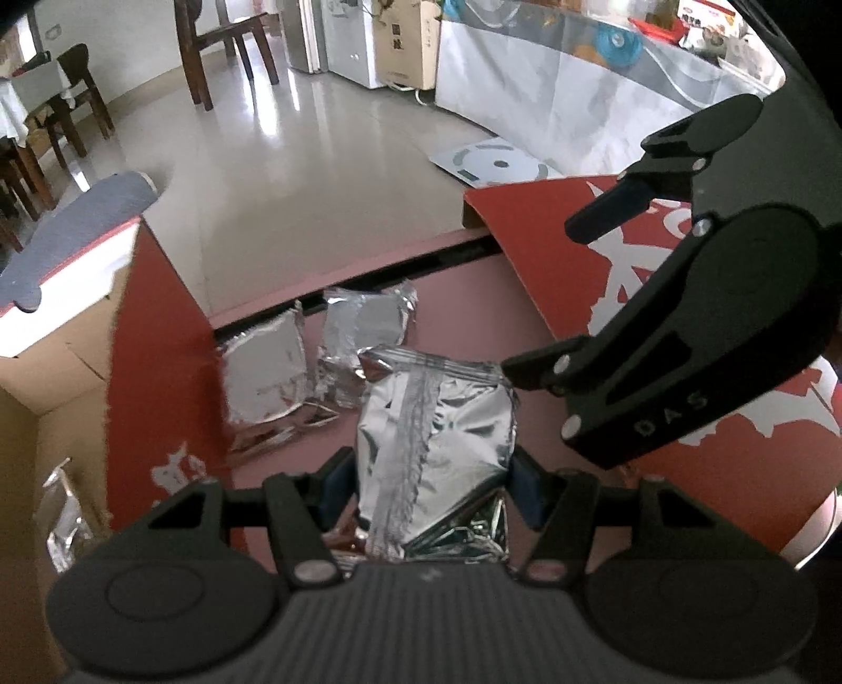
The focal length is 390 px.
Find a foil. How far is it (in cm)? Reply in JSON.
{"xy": [437, 426], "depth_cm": 14.1}
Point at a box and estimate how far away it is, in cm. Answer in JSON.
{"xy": [408, 27], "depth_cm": 88.0}
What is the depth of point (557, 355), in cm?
12.9
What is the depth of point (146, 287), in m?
0.171
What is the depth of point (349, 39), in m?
1.149
